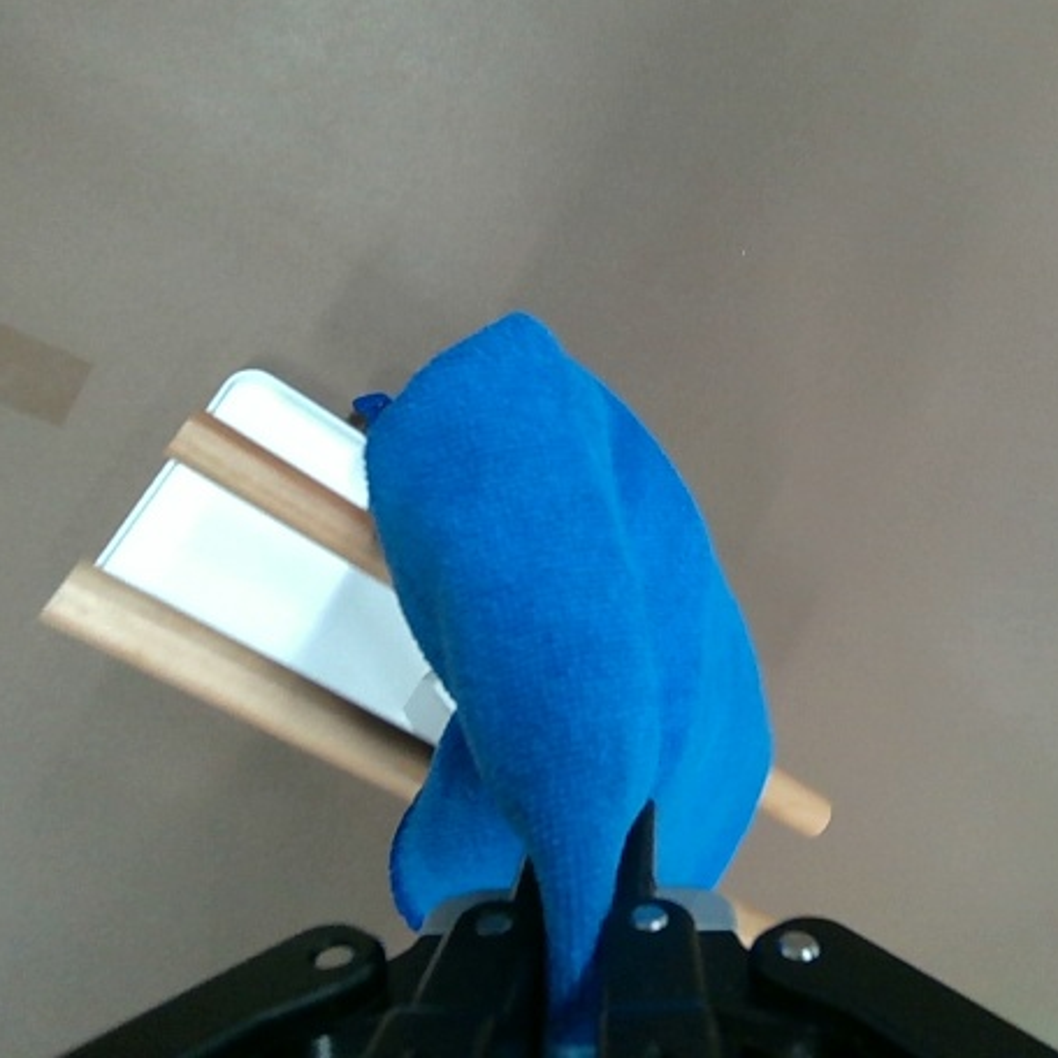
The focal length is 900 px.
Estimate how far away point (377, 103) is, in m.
0.330
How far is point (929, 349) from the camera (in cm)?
44.4
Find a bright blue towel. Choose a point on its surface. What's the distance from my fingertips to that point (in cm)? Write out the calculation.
Where the fingertips would meet: at (595, 850), depth ~ 16.4 cm
Bright blue towel: at (564, 595), depth ~ 13.1 cm
Ahead = object depth - fingertip depth = 13.1 - 16.4 = -3.3 cm
Right of the fingertips ~ -0.2 cm
Down from the fingertips ~ -5.0 cm
Distance = sqrt(ahead**2 + right**2 + down**2) = sqrt((-3.3)**2 + (-0.2)**2 + (-5.0)**2) = 6.0 cm
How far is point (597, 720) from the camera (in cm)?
12.5
